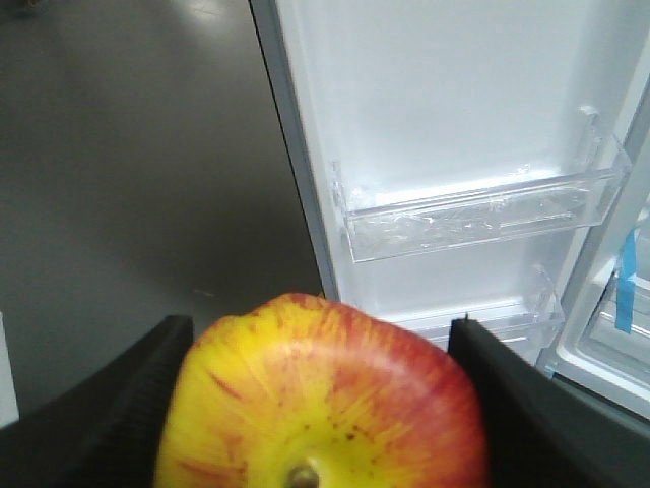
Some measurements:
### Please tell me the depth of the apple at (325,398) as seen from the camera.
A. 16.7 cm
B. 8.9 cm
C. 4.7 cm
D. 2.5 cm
B

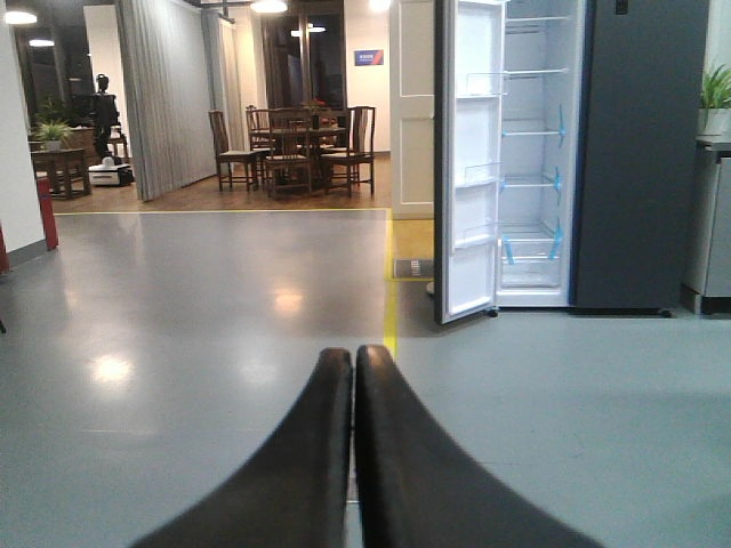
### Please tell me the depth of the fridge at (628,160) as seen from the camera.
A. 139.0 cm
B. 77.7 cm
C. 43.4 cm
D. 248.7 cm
D

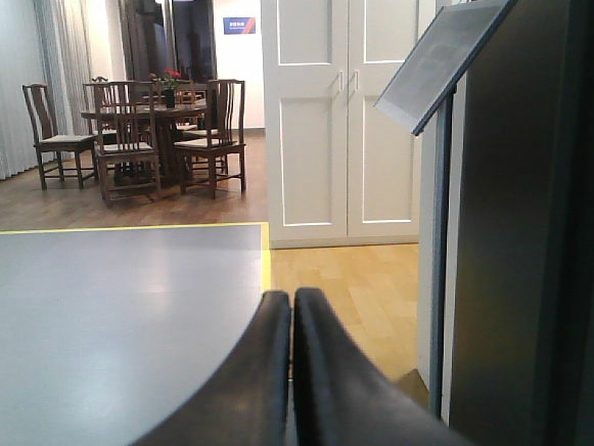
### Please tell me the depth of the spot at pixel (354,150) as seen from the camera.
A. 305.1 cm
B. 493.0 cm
A

